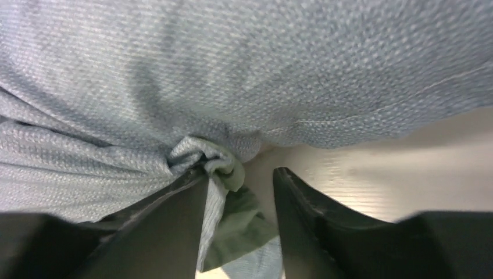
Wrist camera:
**Relative to the gripper, how far over to the left or right is the pillowcase at x=229, y=168?**
left by 0.007 meters

